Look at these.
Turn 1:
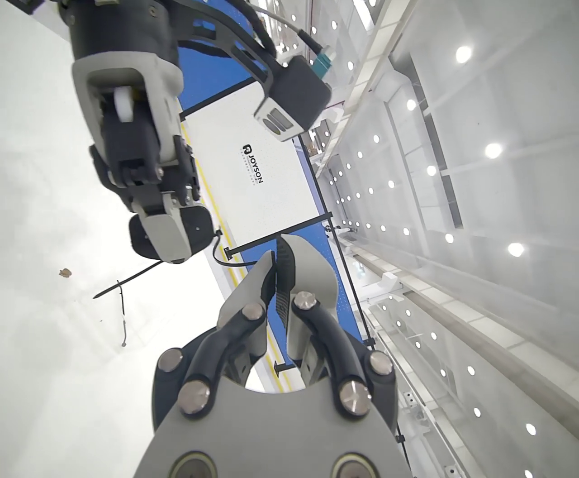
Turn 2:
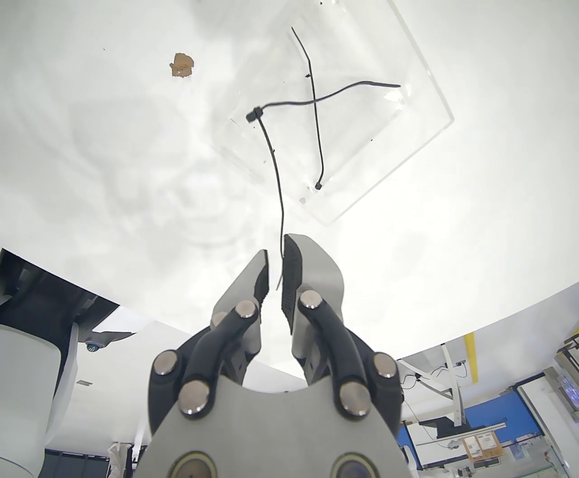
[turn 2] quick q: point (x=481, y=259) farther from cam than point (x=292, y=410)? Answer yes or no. Yes
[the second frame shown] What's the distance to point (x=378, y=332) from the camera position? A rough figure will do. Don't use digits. Thirty-six centimetres
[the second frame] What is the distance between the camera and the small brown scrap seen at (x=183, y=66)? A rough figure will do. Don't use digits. Twelve centimetres
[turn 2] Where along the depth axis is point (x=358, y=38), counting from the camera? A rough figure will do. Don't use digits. Twelve centimetres
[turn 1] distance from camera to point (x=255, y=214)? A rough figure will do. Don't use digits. Two hundred seven centimetres
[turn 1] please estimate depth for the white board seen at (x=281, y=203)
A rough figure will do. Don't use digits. Two hundred two centimetres
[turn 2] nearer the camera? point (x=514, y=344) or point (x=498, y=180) Point (x=498, y=180)
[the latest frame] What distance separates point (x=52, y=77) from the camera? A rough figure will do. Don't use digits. Eleven centimetres
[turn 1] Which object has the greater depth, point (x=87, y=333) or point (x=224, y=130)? Point (x=224, y=130)
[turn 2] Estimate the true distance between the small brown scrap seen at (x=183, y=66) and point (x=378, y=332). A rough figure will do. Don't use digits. Forty-one centimetres
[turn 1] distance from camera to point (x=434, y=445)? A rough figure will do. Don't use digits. Four hundred twelve centimetres
